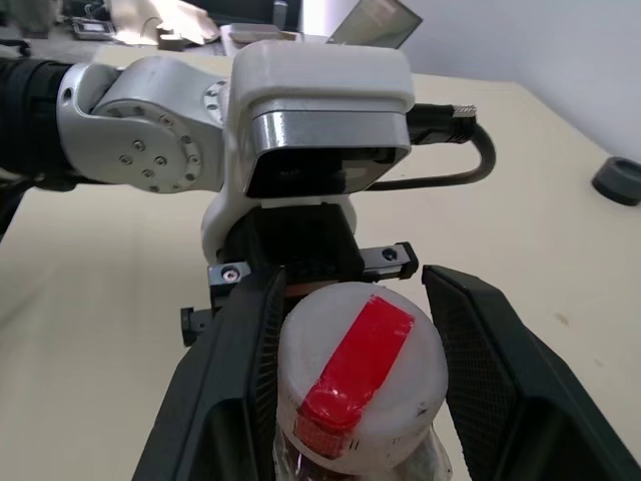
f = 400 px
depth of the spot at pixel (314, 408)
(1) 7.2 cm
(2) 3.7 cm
1
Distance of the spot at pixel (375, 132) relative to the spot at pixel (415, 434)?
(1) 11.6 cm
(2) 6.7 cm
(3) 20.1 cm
2
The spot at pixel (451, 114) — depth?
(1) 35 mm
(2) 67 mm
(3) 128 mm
3
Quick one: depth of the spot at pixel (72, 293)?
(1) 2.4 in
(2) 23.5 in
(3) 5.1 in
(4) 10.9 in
4
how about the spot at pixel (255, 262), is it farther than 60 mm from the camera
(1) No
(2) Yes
2
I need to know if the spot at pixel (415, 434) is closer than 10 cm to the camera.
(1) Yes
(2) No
1
